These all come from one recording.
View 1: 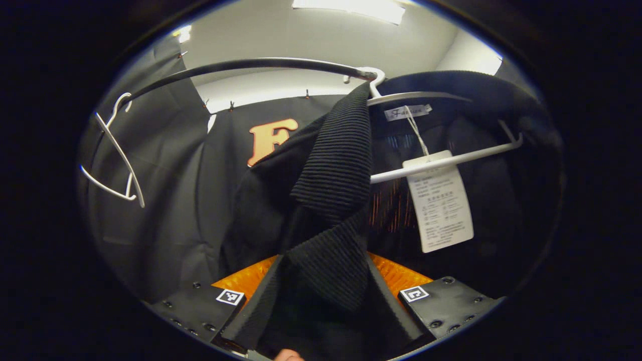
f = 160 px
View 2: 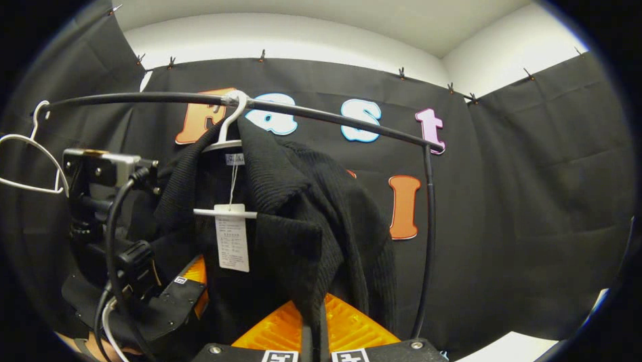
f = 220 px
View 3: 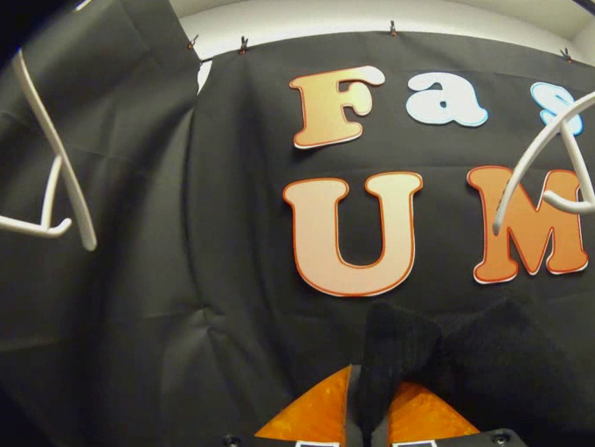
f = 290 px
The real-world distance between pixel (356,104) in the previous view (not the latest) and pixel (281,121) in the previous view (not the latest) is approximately 38 cm.
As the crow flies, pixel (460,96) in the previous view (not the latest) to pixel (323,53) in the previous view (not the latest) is 119 cm.
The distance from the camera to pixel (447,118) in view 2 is 109 cm.
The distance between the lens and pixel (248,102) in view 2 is 29 cm.
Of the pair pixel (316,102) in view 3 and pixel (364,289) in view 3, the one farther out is pixel (316,102) in view 3.
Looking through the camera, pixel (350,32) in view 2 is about 173 cm away.
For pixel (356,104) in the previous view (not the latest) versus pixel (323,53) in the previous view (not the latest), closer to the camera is pixel (356,104) in the previous view (not the latest).
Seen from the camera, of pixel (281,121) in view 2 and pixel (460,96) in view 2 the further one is pixel (460,96) in view 2.
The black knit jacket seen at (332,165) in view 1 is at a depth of 11 cm.
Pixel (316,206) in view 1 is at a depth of 10 cm.
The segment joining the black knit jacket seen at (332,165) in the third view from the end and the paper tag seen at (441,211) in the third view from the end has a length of 10 cm.
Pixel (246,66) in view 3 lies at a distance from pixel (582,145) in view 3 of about 112 cm.
